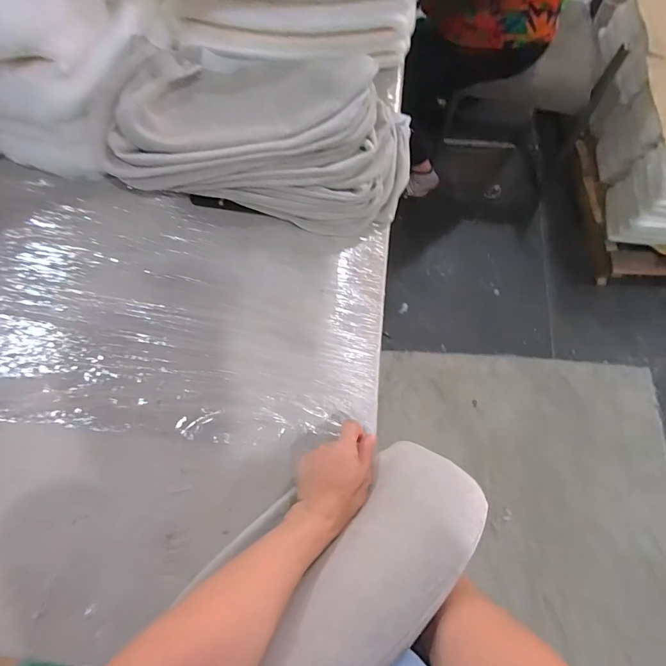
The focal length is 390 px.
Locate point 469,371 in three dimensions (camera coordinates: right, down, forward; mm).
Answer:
(485, 135, 1382)

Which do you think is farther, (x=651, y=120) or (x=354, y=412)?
(x=651, y=120)

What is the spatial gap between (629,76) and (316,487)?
1.70 meters

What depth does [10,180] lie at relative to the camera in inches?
31.46

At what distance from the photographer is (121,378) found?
61.5 centimetres

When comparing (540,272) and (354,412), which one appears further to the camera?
(540,272)

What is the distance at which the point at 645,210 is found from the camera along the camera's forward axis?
48.10 inches

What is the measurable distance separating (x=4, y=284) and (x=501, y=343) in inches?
54.82

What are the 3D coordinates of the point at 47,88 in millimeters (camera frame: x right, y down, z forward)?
(-441, -378, 602)

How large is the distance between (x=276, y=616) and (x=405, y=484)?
7.32 inches

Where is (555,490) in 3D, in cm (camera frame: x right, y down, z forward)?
(72.8, 51.6, 127.3)

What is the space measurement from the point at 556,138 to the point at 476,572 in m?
1.71

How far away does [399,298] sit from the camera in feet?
4.76

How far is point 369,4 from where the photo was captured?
0.70 meters

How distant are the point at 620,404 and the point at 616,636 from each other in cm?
68.1

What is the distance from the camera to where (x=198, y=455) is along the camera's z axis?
0.57 metres

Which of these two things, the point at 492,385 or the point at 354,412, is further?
the point at 492,385

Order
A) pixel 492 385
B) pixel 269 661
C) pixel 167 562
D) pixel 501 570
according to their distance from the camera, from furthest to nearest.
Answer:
pixel 492 385, pixel 501 570, pixel 167 562, pixel 269 661

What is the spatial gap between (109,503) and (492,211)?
1.65 meters

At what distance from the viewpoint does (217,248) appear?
716mm

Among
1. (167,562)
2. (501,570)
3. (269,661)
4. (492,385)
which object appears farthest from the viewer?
(492,385)

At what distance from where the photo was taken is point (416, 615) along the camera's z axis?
355 mm

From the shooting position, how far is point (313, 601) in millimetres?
394
